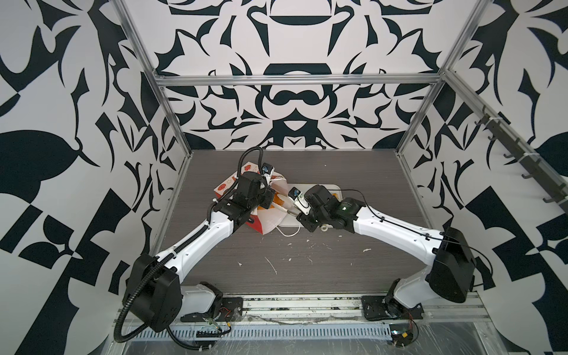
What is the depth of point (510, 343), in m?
0.67
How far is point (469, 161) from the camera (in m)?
0.81
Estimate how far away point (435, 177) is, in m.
0.99
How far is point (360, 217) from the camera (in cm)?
54.5
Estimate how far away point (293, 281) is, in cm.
81.5
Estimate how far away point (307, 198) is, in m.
0.64
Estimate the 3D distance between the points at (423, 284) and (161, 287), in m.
0.55
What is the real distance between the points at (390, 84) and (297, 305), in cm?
97.2
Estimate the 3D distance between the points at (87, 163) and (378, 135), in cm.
121.7
